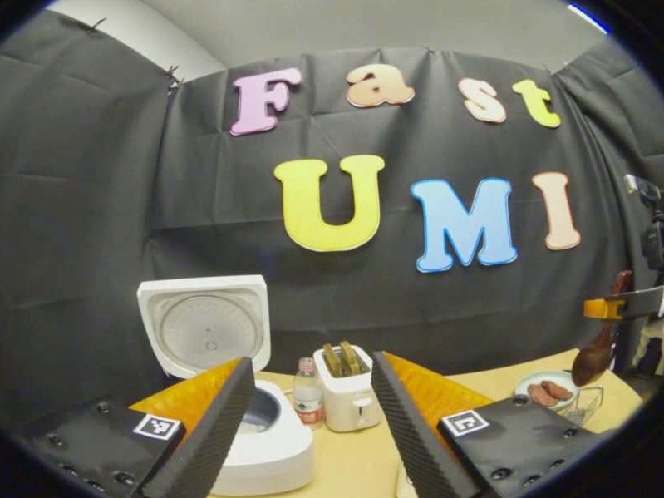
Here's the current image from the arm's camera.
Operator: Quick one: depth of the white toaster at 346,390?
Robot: about 47.5 cm
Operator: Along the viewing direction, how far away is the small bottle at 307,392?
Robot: about 50.4 cm
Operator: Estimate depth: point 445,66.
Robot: about 77.6 cm
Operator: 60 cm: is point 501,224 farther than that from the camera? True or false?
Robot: true
